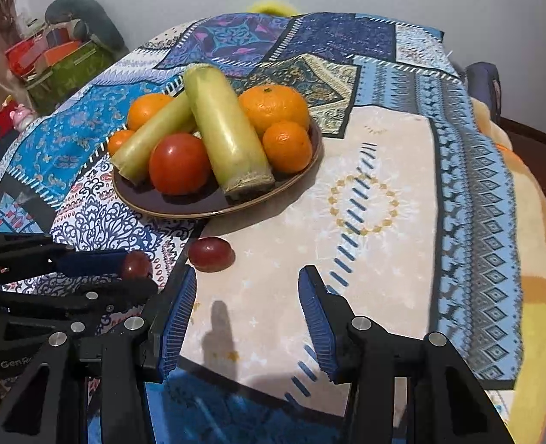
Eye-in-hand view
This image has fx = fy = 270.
### What's the distance from my viewpoint to the surface at (183, 323)?
9.3 centimetres.

### Report the point-to-point distance between the surface at (405, 172) and the surface at (315, 89).
17.4 centimetres.

### How far away from the viewer does the surface at (405, 172) sit?
20.0 centimetres.

### If I drew a straight line from the surface at (435, 264) to the surface at (180, 411), how long would it be?
18.1 centimetres.

### Is the surface at (180, 411) set back farther from the camera than the surface at (315, 89)?
Nope.

### Work out which of the surface at (285, 402) and the surface at (435, 264) is closer to the camera.
The surface at (285, 402).

### What's the 3D distance the surface at (285, 402) to the surface at (183, 323)?
7.8 centimetres.

### how far away is the surface at (289, 366) from the camera in this shot
13.3 centimetres.

